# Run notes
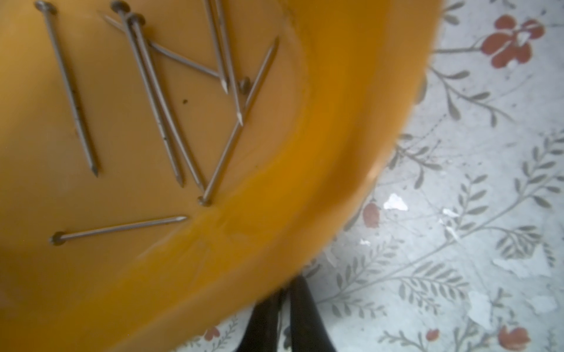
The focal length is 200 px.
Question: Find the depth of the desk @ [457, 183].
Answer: 0.079 metres.

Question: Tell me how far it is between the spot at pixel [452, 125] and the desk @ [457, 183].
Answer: 0.022 metres.

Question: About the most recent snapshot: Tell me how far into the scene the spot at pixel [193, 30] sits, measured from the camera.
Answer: 0.083 metres.

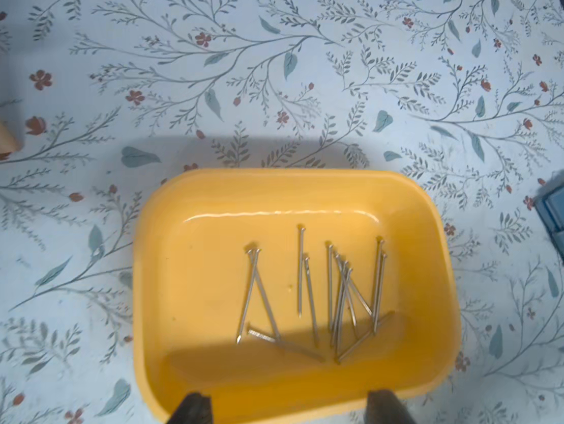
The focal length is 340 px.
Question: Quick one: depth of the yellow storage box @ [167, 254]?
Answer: 0.282 metres.

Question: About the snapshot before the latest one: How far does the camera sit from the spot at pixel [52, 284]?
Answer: 0.109 metres.

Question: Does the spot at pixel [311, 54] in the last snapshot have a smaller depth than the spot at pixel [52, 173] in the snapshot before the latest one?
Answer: No.

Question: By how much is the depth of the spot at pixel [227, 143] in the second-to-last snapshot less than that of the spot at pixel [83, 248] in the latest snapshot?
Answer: 0.183 metres.

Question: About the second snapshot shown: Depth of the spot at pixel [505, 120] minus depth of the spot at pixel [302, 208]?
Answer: 0.116 metres.

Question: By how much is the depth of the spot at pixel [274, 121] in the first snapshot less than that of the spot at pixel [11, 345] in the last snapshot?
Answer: 0.158 metres.

